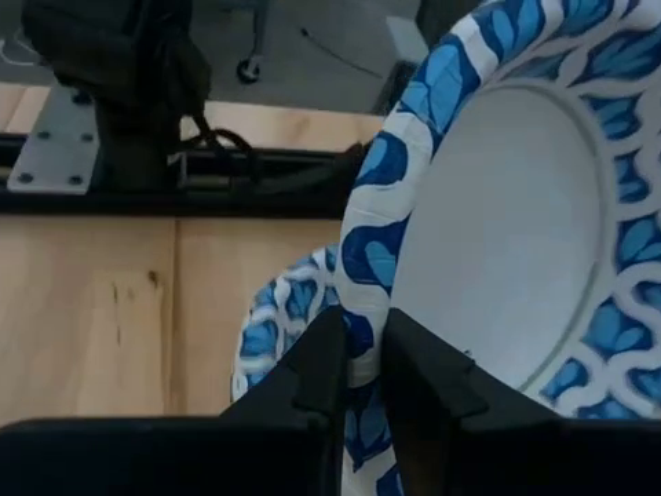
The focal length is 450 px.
How much is the distance from the point at (160, 200) to the blue-and-white rimmed bowl near (536, 236)?
1) 25.7 cm 2) 13.0 cm 3) 6.6 cm
1)
I'm wondering how far the point at (482, 47) is from the point at (442, 185).
1) 2.7 cm 2) 4.9 cm
2)
Which object has the greater depth, the blue-and-white rimmed bowl near (536, 236) or the point at (237, 239)?
1) the point at (237, 239) 2) the blue-and-white rimmed bowl near (536, 236)
1)
What's the range from the camera to the point at (442, 185)?
1) 51.7 cm 2) 27.0 cm 3) 14.1 cm
3)
In this image, which is closer: the point at (657, 37) or the point at (482, 47)?
1) the point at (657, 37) 2) the point at (482, 47)
2)
Distance of the point at (182, 24) from the lens?
1) 53.0 cm 2) 37.2 cm 3) 26.1 cm
3)
Work out how far the point at (160, 200) is from the camera's viewpoint.
1) 15.3 cm 2) 68.9 cm 3) 32.4 cm
3)
